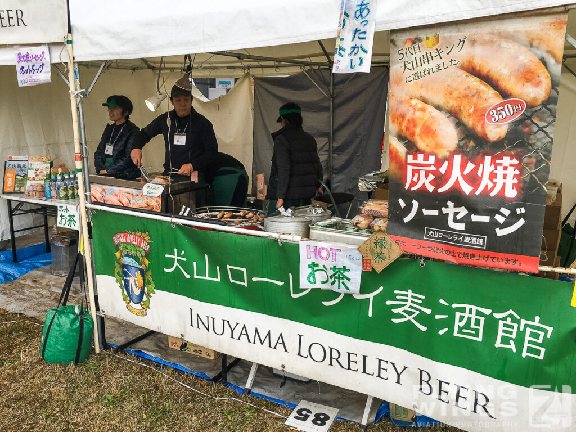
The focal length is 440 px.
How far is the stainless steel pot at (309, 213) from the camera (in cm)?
336.5
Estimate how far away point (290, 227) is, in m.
2.980
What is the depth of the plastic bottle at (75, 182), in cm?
580.1
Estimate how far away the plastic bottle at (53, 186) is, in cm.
582.0
